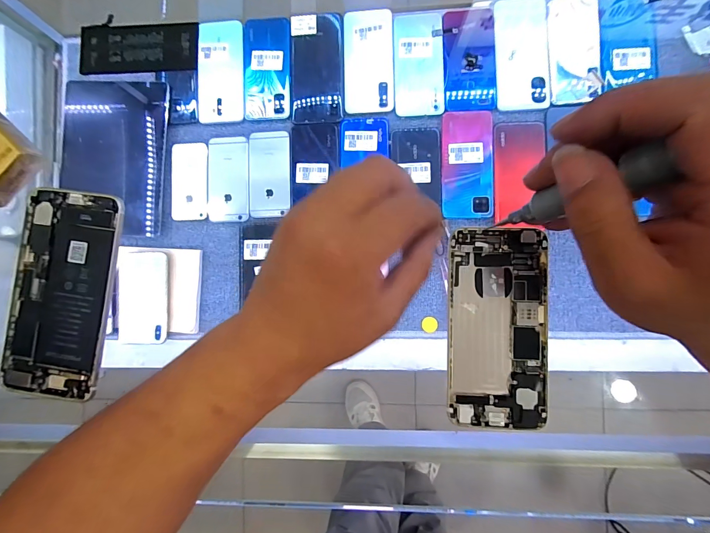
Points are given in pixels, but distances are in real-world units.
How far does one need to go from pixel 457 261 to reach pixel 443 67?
40.3cm

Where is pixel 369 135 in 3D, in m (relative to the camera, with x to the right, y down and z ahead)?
(0.022, -0.200, 0.519)

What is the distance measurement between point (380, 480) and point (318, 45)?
967mm

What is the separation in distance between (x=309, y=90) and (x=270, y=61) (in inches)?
3.00

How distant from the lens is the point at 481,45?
0.503m

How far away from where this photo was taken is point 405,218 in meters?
0.169

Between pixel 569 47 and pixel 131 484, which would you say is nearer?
pixel 131 484

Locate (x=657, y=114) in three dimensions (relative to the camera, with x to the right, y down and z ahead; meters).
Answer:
(0.105, -0.053, 0.118)

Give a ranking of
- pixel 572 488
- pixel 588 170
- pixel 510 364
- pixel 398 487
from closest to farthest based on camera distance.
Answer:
pixel 588 170 < pixel 510 364 < pixel 398 487 < pixel 572 488

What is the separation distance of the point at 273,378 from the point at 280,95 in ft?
1.579

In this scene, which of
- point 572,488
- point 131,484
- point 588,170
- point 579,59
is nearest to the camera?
point 588,170

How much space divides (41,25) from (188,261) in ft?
1.530

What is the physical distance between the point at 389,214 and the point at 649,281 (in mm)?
112

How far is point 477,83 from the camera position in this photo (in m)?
0.504

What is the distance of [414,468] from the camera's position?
3.459 feet

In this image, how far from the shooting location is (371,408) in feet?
3.548

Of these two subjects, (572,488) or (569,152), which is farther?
(572,488)

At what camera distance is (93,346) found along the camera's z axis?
256 mm

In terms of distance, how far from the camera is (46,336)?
0.263 meters

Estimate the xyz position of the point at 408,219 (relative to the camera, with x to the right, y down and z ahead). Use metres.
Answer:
(0.027, -0.023, 0.169)

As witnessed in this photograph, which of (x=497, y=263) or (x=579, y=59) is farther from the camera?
(x=579, y=59)

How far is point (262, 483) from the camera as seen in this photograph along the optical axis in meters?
1.038

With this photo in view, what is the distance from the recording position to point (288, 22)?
53.4cm
